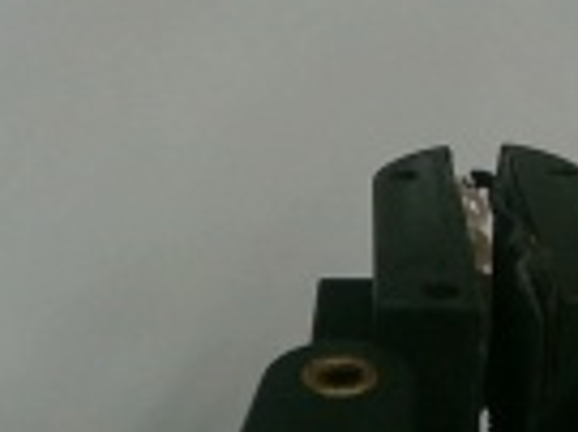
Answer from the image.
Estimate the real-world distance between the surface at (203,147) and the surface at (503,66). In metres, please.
0.089 metres

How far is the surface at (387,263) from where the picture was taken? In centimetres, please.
8.5 centimetres

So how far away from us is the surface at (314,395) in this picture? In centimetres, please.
7.1 centimetres

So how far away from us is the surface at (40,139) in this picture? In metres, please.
0.255 metres

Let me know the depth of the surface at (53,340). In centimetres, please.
22.4 centimetres

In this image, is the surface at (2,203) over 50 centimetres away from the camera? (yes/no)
no

